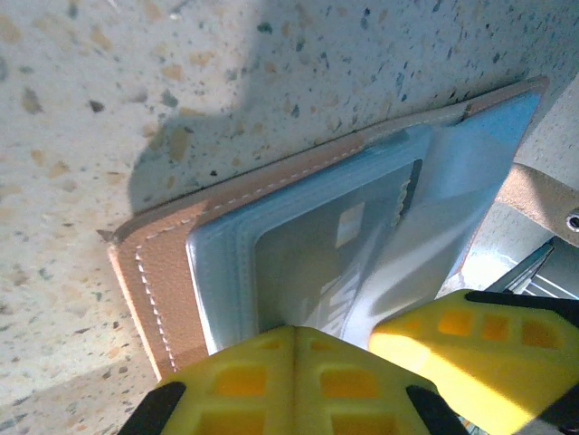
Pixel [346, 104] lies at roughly 0.078m from the camera.
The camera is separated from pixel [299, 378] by 0.066m.
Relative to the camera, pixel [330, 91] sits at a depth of 0.073m.
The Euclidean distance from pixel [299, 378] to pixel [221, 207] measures 0.035m.
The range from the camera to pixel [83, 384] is 0.070m.
